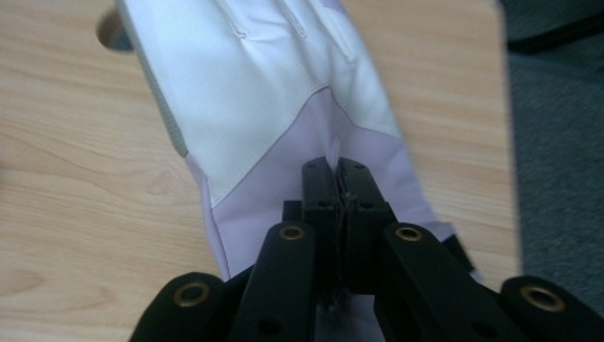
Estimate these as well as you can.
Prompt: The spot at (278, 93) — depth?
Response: 5.9 inches.

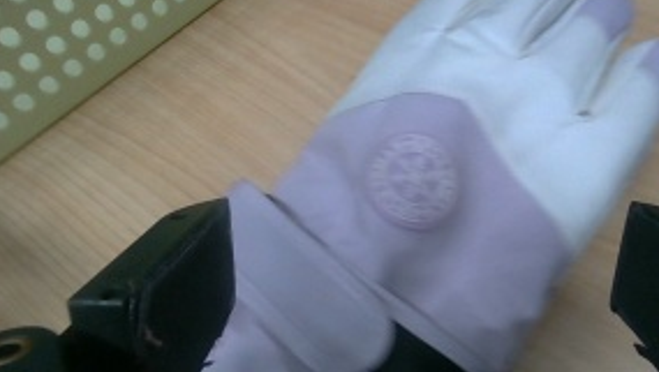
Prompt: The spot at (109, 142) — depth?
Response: 10.9 inches.

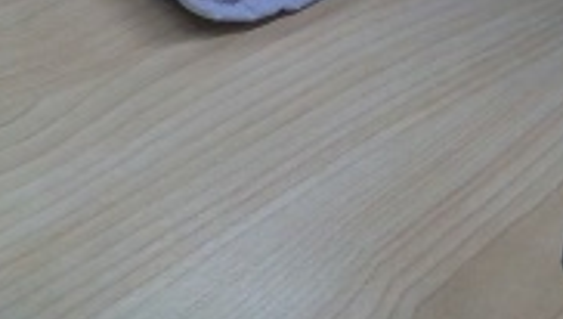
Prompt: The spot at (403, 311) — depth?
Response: 6.3 inches.

